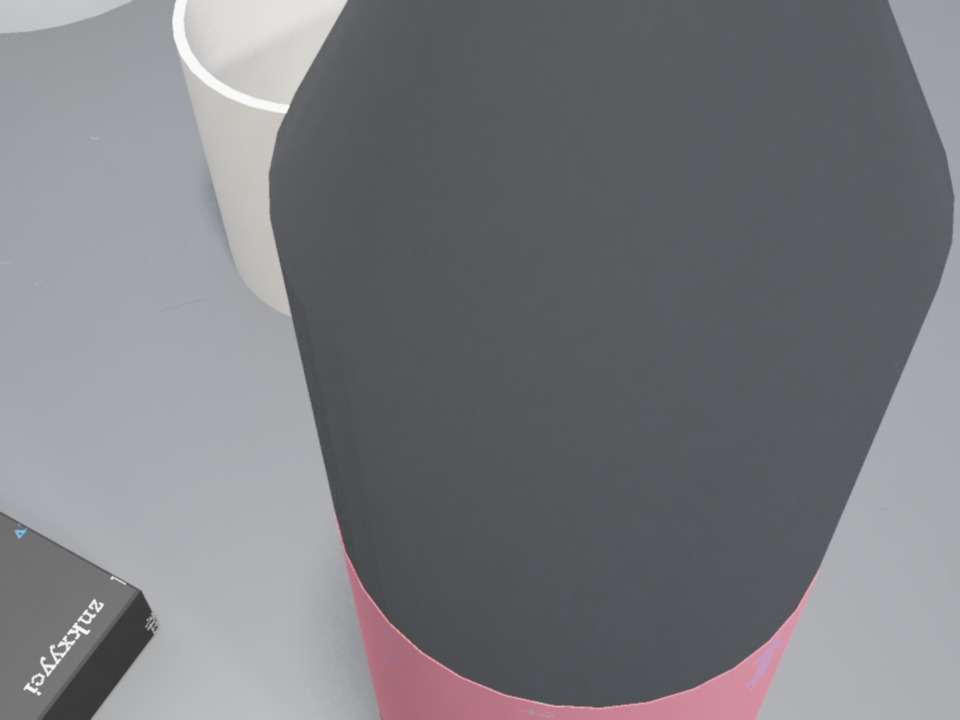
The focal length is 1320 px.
Question: Depth estimate for the surface at x=778, y=681, please. (Unit: centimeters) A rough figure will do.
Answer: 37

Question: Depth estimate for the surface at x=619, y=429, please. (Unit: centimeters) A rough figure will do.
Answer: 15

Question: Depth estimate for the surface at x=729, y=195, please. (Unit: centimeters) A rough figure will do.
Answer: 13

Question: Depth estimate for the surface at x=326, y=396, please. (Unit: centimeters) A rough figure will do.
Answer: 17

Question: Depth estimate for the surface at x=165, y=13, please. (Unit: centimeters) A rough figure will do.
Answer: 54

Question: Depth estimate for the surface at x=894, y=285, please. (Unit: centimeters) A rough figure will do.
Answer: 15

Question: In this picture, how far from the camera is the surface at x=407, y=536 in centimeters? A rough figure will do.
Answer: 18

